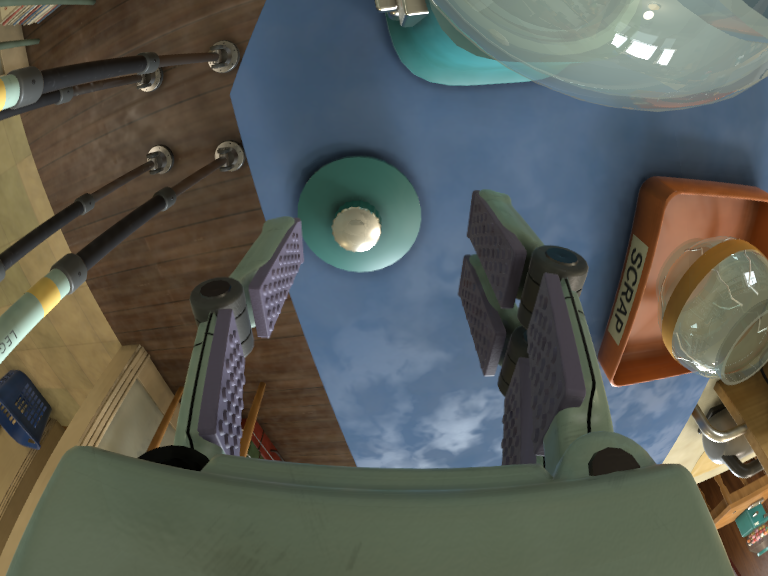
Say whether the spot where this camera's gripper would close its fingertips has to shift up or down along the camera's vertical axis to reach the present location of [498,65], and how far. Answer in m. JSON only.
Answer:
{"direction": "up", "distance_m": 0.093}

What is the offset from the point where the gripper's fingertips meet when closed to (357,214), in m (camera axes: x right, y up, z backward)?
(-0.017, 0.038, -0.113)

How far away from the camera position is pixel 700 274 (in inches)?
8.99

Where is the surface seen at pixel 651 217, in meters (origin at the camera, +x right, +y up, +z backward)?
(0.204, 0.054, -0.245)

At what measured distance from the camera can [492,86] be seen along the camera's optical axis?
228 millimetres

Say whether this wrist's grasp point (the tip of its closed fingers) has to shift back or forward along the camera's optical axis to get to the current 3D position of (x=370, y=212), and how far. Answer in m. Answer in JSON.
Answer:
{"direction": "forward", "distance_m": 0.115}

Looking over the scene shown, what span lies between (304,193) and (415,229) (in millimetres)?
82

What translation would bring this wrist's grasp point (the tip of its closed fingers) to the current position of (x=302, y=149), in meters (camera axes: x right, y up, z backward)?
(-0.056, 0.087, -0.124)

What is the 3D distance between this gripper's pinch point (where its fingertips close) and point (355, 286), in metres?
0.185

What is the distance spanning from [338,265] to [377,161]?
0.084 meters

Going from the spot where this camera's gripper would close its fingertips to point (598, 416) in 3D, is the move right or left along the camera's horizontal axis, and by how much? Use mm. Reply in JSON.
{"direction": "right", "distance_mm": 35}

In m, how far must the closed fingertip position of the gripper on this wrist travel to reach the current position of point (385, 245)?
0.146

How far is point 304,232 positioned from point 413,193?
0.271 feet

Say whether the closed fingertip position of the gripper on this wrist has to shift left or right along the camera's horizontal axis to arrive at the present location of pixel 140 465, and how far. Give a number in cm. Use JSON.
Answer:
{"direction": "left", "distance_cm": 2.8}

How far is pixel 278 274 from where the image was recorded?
113mm

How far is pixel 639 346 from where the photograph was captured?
345mm

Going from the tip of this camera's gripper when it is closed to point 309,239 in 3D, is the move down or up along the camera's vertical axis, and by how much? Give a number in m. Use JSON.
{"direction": "up", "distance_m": 0.027}

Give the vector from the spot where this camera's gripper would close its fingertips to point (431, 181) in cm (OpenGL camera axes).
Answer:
(3.4, 6.7, -13.6)

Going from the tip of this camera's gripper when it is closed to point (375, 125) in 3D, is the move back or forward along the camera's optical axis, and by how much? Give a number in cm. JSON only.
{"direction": "forward", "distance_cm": 11.5}

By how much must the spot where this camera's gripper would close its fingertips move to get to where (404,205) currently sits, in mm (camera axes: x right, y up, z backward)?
(14, 48, -130)
